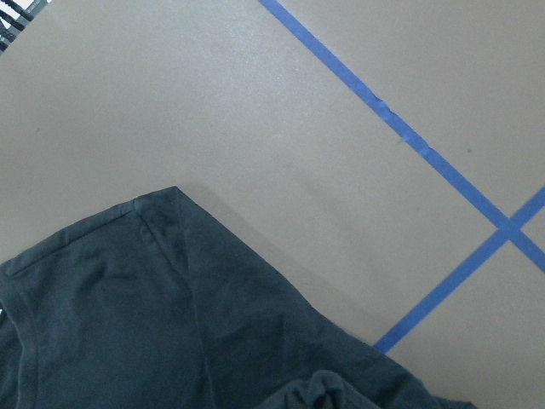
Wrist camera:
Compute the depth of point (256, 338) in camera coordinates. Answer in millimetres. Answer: 289 mm
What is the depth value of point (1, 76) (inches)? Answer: 13.9 in
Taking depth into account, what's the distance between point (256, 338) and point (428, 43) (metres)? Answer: 0.253 m
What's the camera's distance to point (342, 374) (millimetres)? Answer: 263 mm
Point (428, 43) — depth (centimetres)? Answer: 29.3 cm
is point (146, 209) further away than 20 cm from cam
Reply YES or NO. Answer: YES
